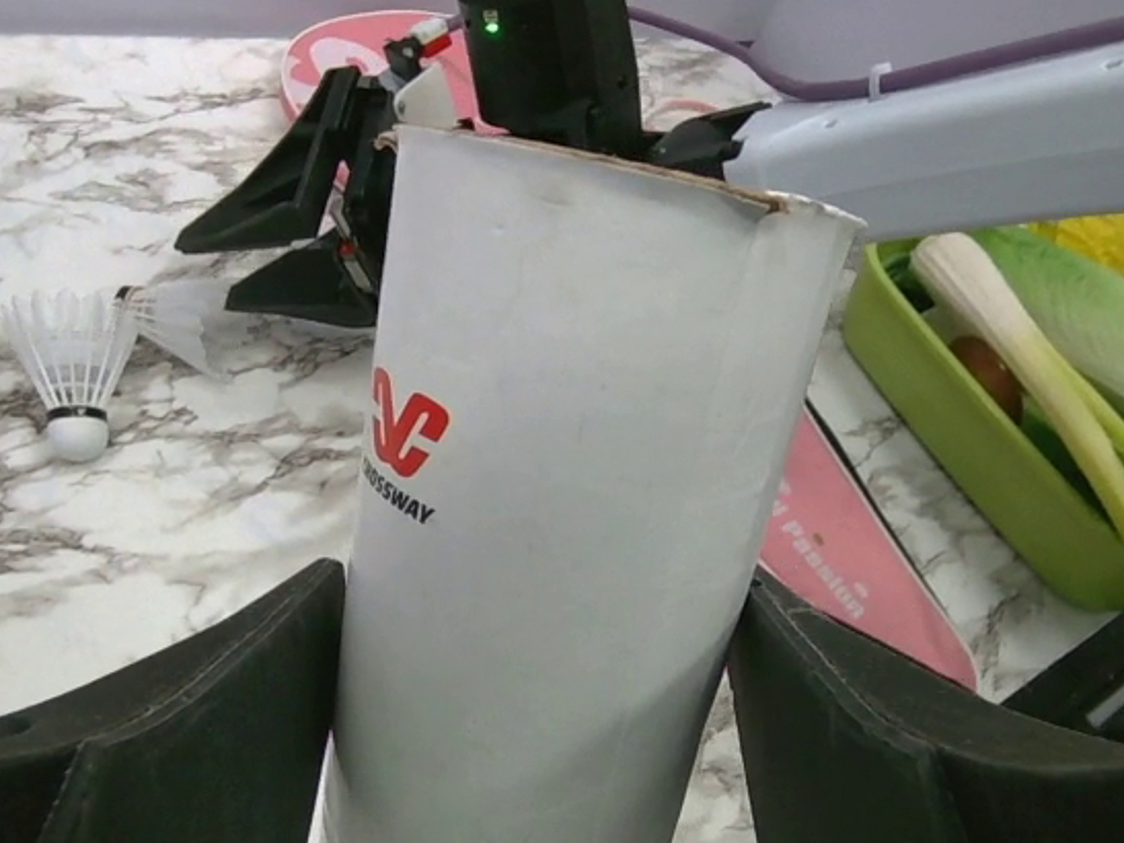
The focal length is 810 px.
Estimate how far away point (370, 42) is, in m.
0.647
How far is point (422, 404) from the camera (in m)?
0.102
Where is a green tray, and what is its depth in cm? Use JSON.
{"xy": [981, 447], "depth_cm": 56.8}
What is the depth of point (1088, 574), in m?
0.544
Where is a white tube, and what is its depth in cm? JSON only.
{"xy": [601, 323], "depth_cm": 9.1}
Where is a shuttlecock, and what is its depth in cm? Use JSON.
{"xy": [70, 342], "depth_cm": 40.4}
